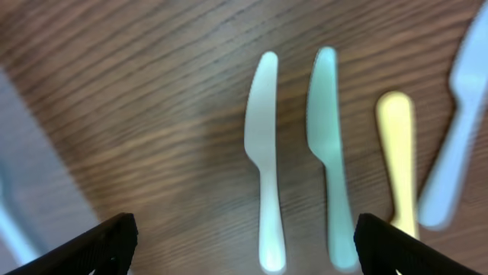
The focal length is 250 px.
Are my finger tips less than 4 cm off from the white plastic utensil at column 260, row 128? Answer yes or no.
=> No
